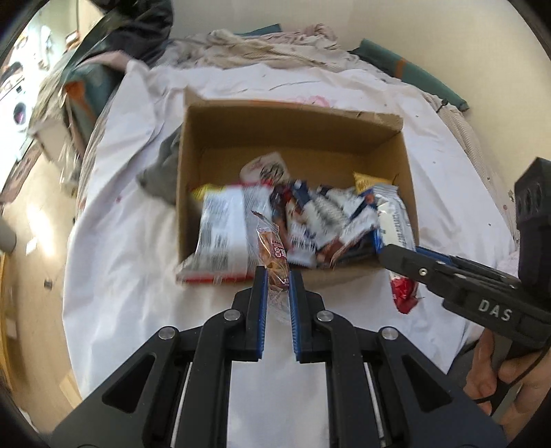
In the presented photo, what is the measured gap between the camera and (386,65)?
0.957 metres

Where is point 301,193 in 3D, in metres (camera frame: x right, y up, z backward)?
(0.032, 0.035, -0.263)

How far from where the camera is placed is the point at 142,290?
0.739ft

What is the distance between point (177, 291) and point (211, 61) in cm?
84.8

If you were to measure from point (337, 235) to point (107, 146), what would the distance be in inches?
17.73

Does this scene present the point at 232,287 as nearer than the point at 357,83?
Yes

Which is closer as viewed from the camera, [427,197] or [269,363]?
[269,363]

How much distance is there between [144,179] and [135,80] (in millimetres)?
296

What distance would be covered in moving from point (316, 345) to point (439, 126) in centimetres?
84.0

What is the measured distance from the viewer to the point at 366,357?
0.063m

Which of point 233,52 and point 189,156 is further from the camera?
point 233,52

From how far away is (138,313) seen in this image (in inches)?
8.06

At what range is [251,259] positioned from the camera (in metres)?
0.172

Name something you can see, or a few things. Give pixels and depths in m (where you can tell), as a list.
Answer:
- cardboard box (193, 145): 0.225 m
- small clear-wrapped snack (274, 257)
- bed (121, 241): 0.252 m
- white-and-red bar (396, 224): 0.207 m

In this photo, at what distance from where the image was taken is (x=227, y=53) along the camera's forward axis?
727mm

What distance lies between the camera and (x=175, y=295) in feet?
0.762

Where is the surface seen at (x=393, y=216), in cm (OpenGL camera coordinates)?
(13.1, 0.5, -21.2)

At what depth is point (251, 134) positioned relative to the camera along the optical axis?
0.262 meters
